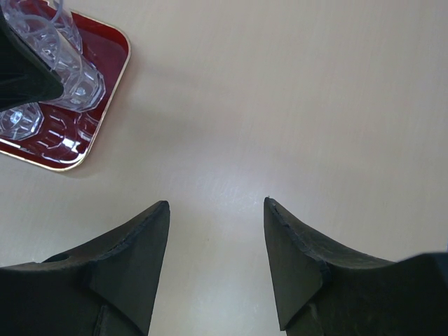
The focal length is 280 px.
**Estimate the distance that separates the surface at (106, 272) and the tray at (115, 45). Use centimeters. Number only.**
30.6

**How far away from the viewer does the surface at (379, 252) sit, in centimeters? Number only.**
32.3

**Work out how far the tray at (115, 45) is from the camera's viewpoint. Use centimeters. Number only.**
31.2

